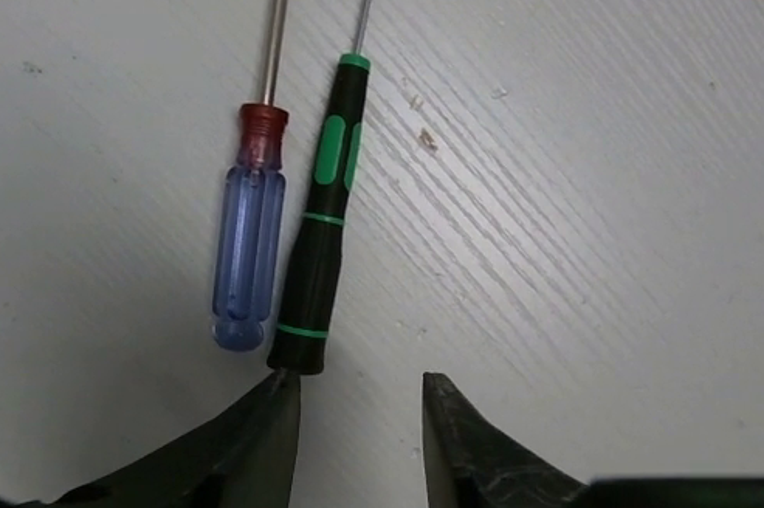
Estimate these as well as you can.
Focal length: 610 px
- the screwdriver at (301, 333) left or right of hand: Left.
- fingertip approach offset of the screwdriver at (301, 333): 0.03 meters.
